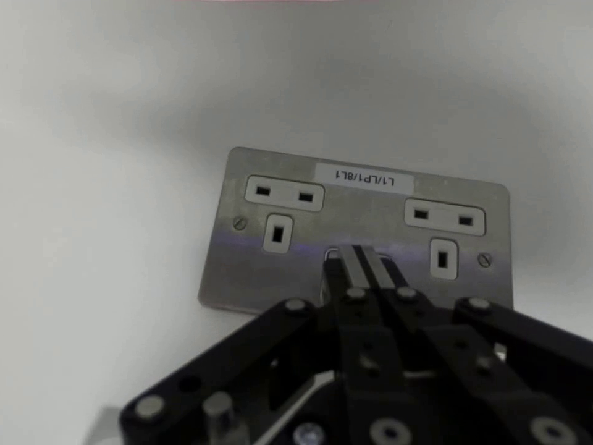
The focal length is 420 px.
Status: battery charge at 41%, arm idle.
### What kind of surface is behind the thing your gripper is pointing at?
It is a plain, pale, whitish surface that looks like a wall.

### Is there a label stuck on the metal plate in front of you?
Yes, there is.

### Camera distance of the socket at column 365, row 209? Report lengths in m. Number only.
0.216

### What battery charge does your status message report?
My status message reports a battery charge of 41%.

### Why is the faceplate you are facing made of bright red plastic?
The faceplate isn't red plastic; it is grey and looks like metal.

